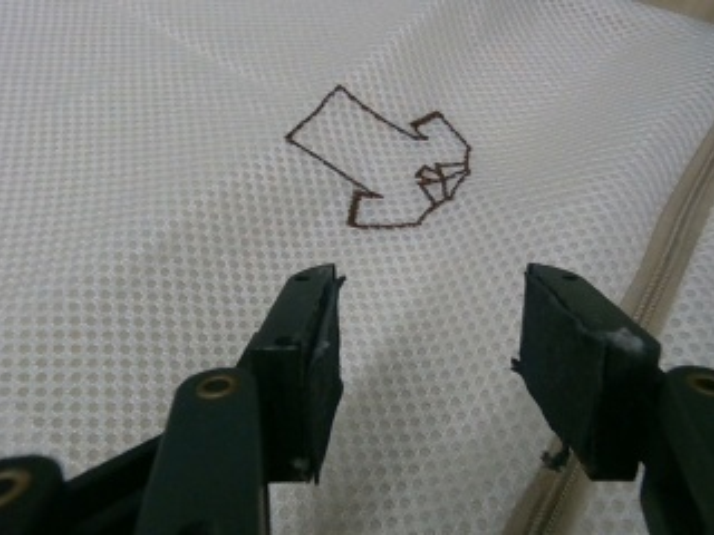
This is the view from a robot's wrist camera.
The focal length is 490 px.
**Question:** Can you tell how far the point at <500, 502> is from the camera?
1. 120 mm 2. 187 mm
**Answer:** 1.

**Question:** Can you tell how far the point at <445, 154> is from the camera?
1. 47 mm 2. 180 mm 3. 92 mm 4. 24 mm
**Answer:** 2.

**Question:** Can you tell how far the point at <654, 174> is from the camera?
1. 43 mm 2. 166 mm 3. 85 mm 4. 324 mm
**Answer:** 2.

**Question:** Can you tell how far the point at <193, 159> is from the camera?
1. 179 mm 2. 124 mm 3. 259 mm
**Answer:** 1.

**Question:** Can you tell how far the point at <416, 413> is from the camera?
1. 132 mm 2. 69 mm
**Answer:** 1.

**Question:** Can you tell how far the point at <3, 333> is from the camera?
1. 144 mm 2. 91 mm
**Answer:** 1.

